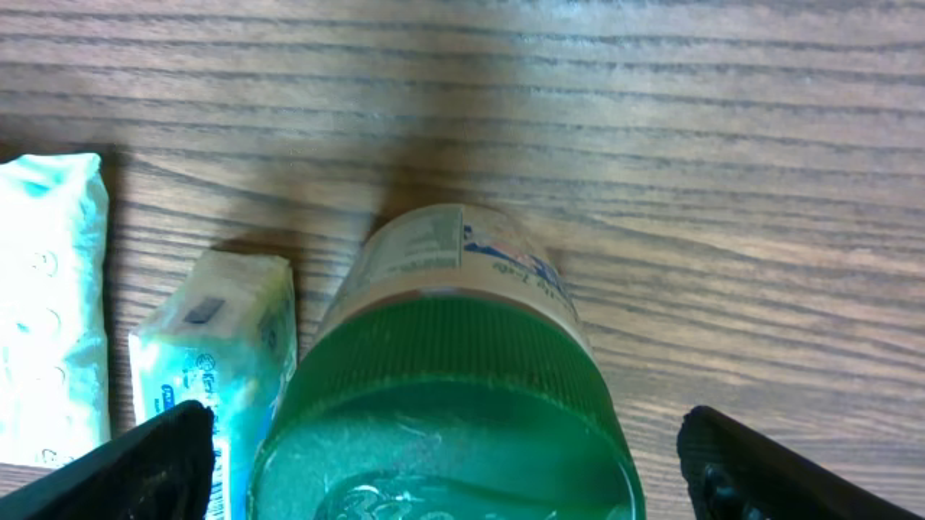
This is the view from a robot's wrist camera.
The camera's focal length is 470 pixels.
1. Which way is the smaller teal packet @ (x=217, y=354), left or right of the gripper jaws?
left
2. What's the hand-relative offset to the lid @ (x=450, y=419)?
left by 0.001 meters, then up by 0.022 meters, then back by 0.020 meters
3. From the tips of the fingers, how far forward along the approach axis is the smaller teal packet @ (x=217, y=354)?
0.015 meters
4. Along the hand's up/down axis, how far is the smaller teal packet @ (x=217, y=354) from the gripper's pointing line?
up by 0.007 meters
